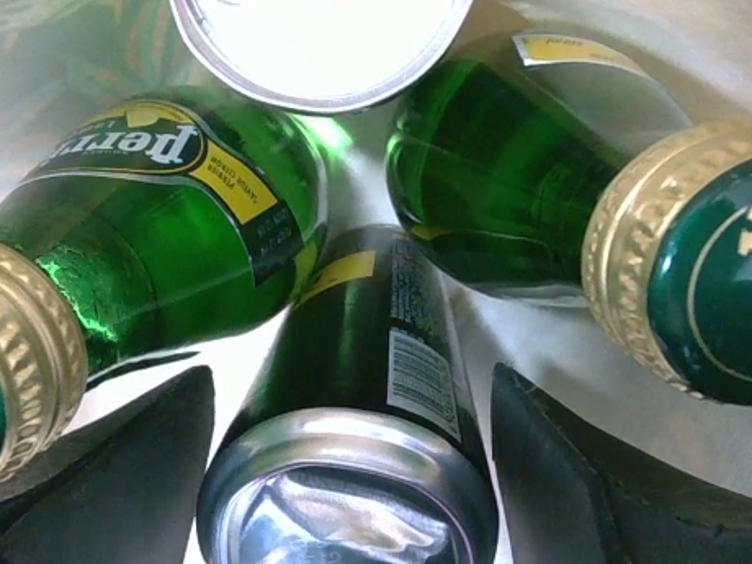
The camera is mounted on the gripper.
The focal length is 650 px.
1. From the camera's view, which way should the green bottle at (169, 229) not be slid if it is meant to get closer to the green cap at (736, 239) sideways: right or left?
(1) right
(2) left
2
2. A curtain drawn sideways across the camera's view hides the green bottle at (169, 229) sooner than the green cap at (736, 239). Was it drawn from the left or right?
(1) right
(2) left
2
